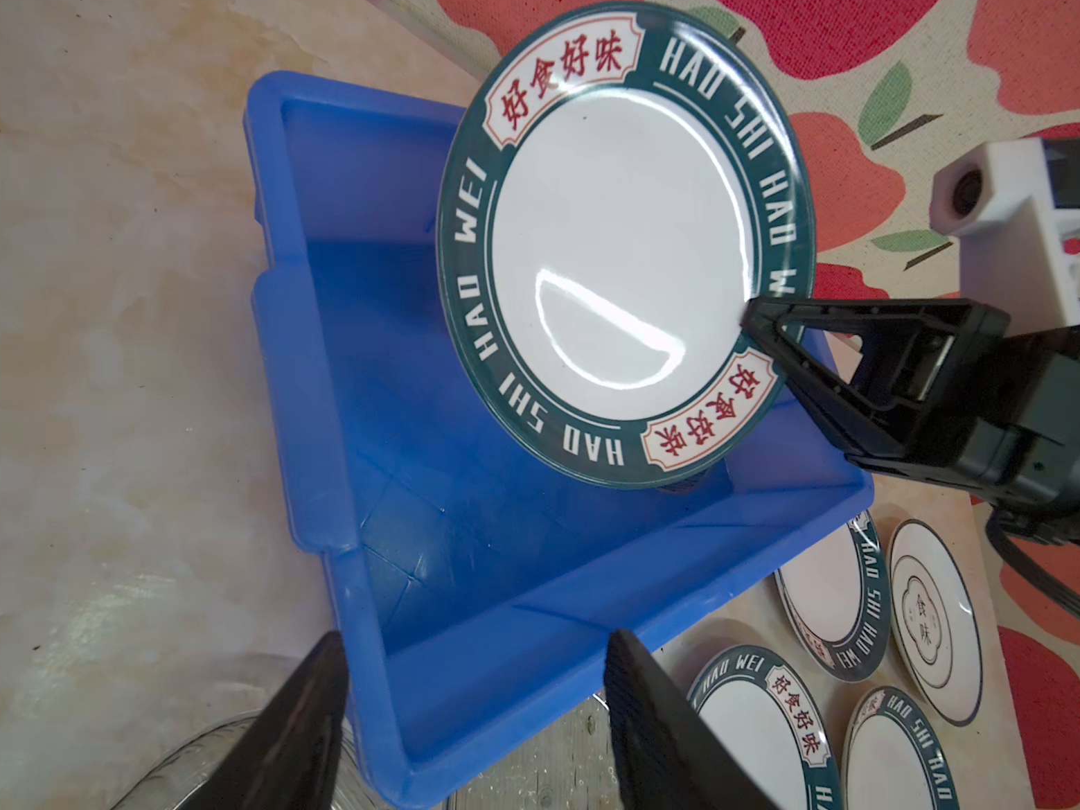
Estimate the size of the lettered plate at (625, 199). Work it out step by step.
Real size ≈ 17.6 cm
Edge pixels: (550, 463), (696, 21)
Apparent size = √((696 − 550)² + (463 − 21)²) = 465 px
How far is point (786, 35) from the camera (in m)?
0.356
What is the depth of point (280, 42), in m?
0.297
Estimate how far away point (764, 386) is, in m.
0.215
